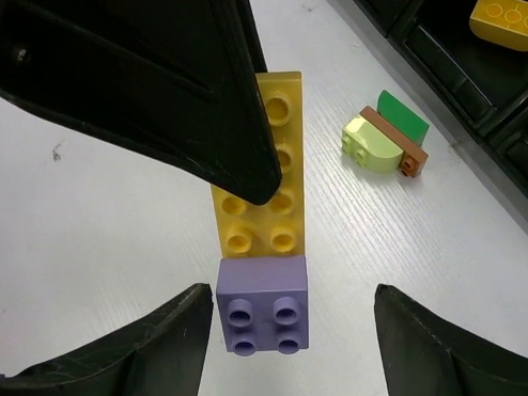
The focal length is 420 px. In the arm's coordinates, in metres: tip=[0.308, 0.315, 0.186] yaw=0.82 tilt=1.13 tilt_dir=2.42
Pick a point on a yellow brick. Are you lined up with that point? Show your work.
Yellow brick: pixel (253, 231)
Going straight down, the gripper lands at: (291, 293)
Gap right in the image ≈ -0.012 m
Gap up in the image ≈ 0.020 m
Image right, in the arm's axes = (cos(yaw), sin(yaw)) = (cos(0.82), sin(0.82)) = (0.682, 0.731)
Image up, in the arm's axes = (-sin(yaw), cos(yaw)) = (-0.731, 0.682)
Move = gap right * image right + gap up * image up = -0.012 * (0.682, 0.731) + 0.020 * (-0.731, 0.682) = (-0.023, 0.005) m
Target = tip + move = (0.308, 0.315) + (-0.023, 0.005) = (0.285, 0.320) m
Distance to move = sqrt((-0.023)^2 + 0.005^2) = 0.024 m
Lined up (within 0.02 m)? 0.024 >= 0.02, so no
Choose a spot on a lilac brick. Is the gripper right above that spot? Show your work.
Lilac brick: pixel (260, 289)
Going straight down, the gripper lands at: (291, 293)
Gap right in the image ≈ -0.009 m
Gap up in the image ≈ -0.001 m
Image right, in the arm's axes = (cos(yaw), sin(yaw)) = (cos(0.82), sin(0.82)) = (0.682, 0.731)
Image up, in the arm's axes = (-sin(yaw), cos(yaw)) = (-0.731, 0.682)
Move = gap right * image right + gap up * image up = -0.009 * (0.682, 0.731) + (-0.001) * (-0.731, 0.682) = (-0.005, -0.007) m
Target = tip + move = (0.308, 0.315) + (-0.005, -0.007) = (0.303, 0.308) m
Distance to move = sqrt((-0.005)^2 + (-0.007)^2) = 0.009 m
Lined up (within 0.02 m)? 0.009 < 0.02, so yes
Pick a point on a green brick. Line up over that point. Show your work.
Green brick: pixel (415, 128)
Going straight down, the gripper lands at: (291, 293)
Gap right in the image ≈ 0.081 m
Gap up in the image ≈ 0.144 m
Image right, in the arm's axes = (cos(yaw), sin(yaw)) = (cos(0.82), sin(0.82)) = (0.682, 0.731)
Image up, in the arm's axes = (-sin(yaw), cos(yaw)) = (-0.731, 0.682)
Move = gap right * image right + gap up * image up = 0.081 * (0.682, 0.731) + 0.144 * (-0.731, 0.682) = (-0.050, 0.157) m
Target = tip + move = (0.308, 0.315) + (-0.050, 0.157) = (0.258, 0.472) m
Distance to move = sqrt((-0.050)^2 + 0.157^2) = 0.165 m
Lined up to begin with (within 0.02 m)? 0.165 >= 0.02, so no
